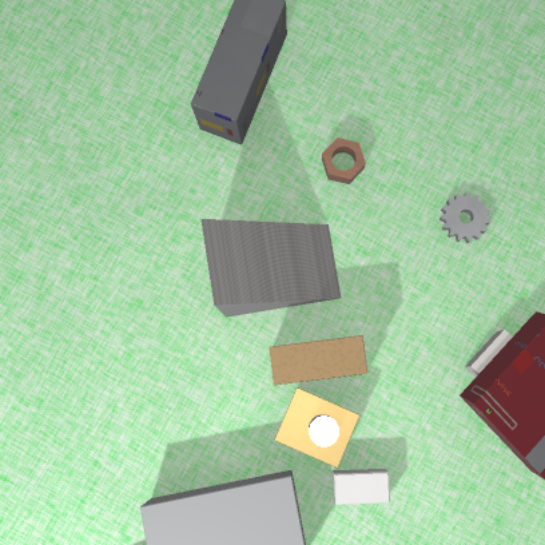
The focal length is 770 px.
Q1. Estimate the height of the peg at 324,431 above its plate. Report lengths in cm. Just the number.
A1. 4

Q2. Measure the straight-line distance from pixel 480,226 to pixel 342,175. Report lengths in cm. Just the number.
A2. 15

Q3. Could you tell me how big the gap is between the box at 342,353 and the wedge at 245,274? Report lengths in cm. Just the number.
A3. 4

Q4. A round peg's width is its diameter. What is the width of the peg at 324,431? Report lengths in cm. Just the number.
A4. 3

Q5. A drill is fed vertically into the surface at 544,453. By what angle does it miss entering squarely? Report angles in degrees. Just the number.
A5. 22

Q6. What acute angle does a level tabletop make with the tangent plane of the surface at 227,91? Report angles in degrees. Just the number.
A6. 0

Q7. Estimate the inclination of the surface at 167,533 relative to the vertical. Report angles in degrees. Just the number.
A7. 90

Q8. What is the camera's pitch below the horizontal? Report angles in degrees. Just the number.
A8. 81

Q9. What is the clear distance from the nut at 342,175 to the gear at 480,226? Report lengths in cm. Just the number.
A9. 9

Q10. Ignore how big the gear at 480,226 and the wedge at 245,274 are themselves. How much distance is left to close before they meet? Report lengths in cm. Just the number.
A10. 11

